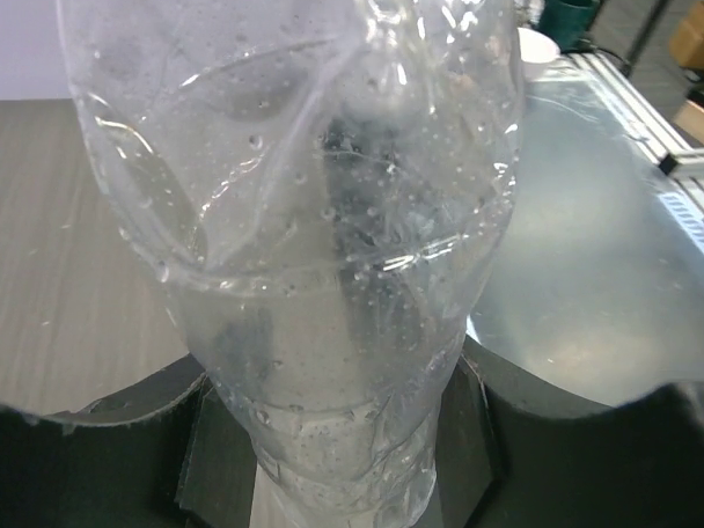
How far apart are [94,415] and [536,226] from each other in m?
0.580

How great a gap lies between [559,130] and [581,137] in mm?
35

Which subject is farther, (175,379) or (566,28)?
(566,28)

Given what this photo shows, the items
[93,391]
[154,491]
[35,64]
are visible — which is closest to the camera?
[154,491]

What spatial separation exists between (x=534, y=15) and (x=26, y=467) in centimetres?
105.3

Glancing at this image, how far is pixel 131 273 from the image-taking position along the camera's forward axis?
1.567 feet

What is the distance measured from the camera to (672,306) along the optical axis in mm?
517

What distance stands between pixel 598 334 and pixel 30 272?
1.970ft

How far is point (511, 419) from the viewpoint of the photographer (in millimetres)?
66

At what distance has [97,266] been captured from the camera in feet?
1.574

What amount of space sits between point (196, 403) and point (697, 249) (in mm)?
690

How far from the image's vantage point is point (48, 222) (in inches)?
20.02

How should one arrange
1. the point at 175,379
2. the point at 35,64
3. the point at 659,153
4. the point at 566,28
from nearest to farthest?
the point at 175,379 → the point at 35,64 → the point at 659,153 → the point at 566,28

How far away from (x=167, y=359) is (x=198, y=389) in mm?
375

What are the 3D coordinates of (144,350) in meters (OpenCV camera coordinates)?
(-0.196, 0.081, 0.428)

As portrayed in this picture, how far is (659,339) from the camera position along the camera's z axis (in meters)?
0.487

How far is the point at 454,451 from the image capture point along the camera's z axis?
10.1 cm

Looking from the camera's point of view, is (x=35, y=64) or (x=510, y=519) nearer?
(x=510, y=519)

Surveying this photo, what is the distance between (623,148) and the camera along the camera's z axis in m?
0.698

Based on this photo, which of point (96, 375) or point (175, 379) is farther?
point (96, 375)

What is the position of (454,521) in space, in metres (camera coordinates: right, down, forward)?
(0.023, 0.059, 0.102)

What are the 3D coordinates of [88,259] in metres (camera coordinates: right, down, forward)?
(-0.281, -0.004, 0.484)

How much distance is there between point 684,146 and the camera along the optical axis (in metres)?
0.718
